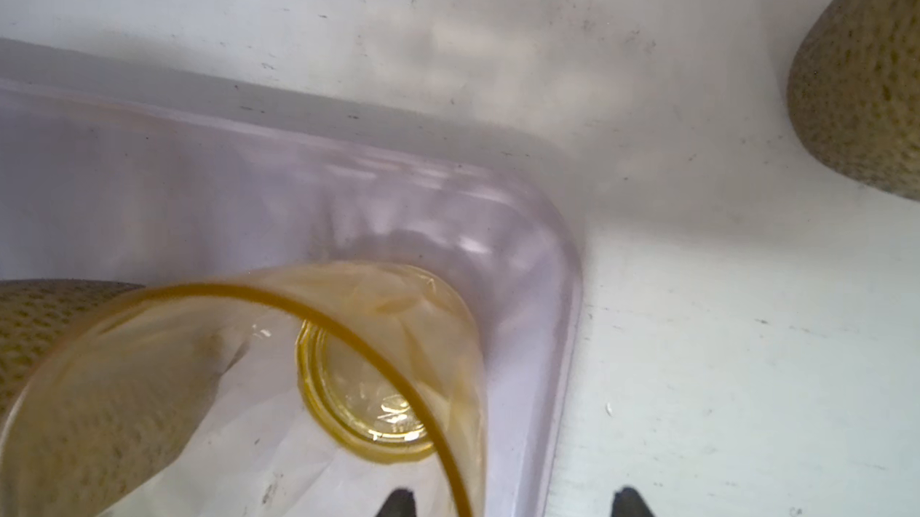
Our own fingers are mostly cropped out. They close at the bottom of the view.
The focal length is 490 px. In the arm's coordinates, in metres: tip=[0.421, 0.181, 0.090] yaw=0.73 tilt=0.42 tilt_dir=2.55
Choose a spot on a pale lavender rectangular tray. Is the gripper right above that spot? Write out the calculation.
Pale lavender rectangular tray: pixel (77, 184)
Spot straight below the gripper: (509, 512)
Error right in the image: about -0.156 m
Error up in the image: about 0.061 m
Image right, in the arm's axes = (cos(yaw), sin(yaw)) = (cos(0.73), sin(0.73)) = (0.745, 0.667)
Image up, in the arm's axes = (-sin(yaw), cos(yaw)) = (-0.667, 0.745)
Move = error right * image right + error up * image up = -0.156 * (0.745, 0.667) + 0.061 * (-0.667, 0.745) = (-0.157, -0.059) m
Goal = tip + move = (0.421, 0.181) + (-0.157, -0.059) = (0.264, 0.122) m
Length of the move = sqrt((-0.157)^2 + (-0.059)^2) = 0.168 m
Lined up (within 0.02 m)? 0.168 >= 0.02, so no
